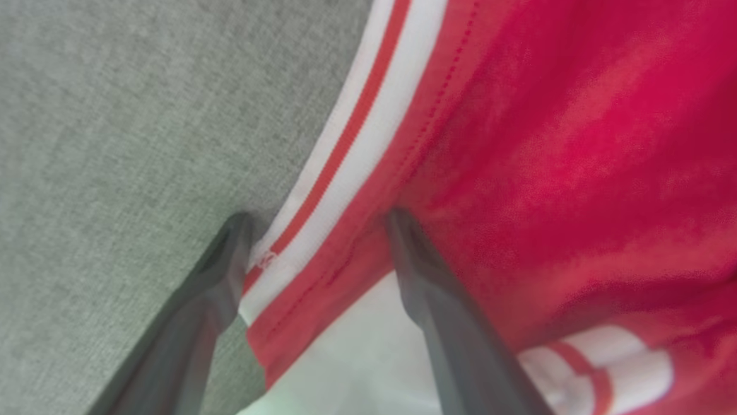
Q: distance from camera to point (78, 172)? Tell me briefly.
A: Looking through the camera, point (78, 172) is about 0.084 m away.
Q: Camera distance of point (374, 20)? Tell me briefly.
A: Point (374, 20) is at a depth of 0.085 m.
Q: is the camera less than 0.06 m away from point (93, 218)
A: no
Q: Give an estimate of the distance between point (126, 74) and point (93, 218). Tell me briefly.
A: Point (126, 74) and point (93, 218) sit about 0.042 m from each other.
